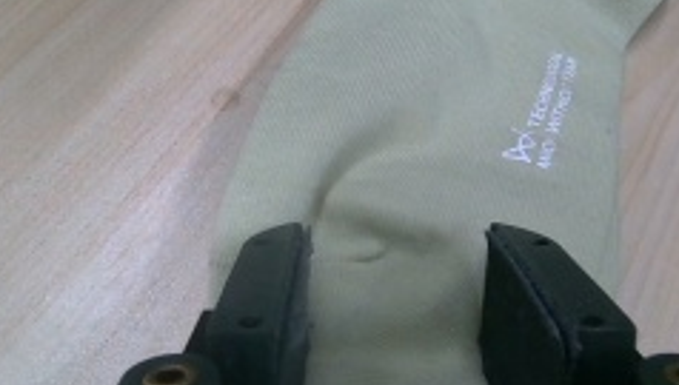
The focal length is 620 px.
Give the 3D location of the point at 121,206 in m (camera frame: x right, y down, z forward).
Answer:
(-0.041, 0.003, 0.115)

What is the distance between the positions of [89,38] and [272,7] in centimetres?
4.2

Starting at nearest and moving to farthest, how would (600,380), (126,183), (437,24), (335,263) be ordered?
(600,380) < (335,263) < (126,183) < (437,24)

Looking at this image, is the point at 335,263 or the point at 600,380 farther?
the point at 335,263

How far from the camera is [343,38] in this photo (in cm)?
13.3

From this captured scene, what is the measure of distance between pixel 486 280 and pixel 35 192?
81 millimetres

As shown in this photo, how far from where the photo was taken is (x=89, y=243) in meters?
0.110

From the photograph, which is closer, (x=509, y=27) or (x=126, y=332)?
(x=126, y=332)

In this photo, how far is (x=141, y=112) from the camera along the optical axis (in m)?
0.126

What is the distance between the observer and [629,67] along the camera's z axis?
6.61 inches

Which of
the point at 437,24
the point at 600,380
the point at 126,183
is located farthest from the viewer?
the point at 437,24

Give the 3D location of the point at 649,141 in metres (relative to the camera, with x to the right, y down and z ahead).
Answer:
(0.077, -0.013, 0.156)

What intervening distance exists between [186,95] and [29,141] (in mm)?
32

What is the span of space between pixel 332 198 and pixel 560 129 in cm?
6.0

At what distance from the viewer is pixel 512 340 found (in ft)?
0.267

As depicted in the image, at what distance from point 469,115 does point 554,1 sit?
0.060 metres

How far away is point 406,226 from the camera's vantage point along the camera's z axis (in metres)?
0.101

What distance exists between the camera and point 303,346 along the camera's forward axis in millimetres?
81

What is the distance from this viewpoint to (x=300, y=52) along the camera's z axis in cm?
12.7

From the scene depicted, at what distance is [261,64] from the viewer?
0.455ft

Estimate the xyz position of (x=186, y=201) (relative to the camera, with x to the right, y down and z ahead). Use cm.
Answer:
(-2.9, 0.2, 11.8)

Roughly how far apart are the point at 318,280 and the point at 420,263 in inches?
0.66

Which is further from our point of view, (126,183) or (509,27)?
(509,27)
